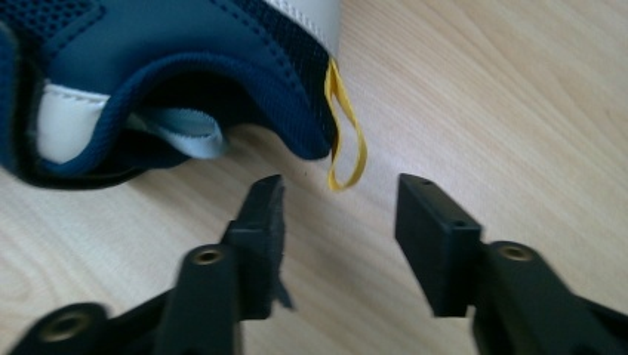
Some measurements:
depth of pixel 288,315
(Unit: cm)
About 13 cm.
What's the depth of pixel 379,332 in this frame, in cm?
Somewhere near 14 cm.
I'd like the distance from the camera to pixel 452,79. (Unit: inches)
7 in from the camera.
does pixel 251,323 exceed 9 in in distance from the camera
no
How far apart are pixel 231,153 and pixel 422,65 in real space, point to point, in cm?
Straight line: 11 cm.
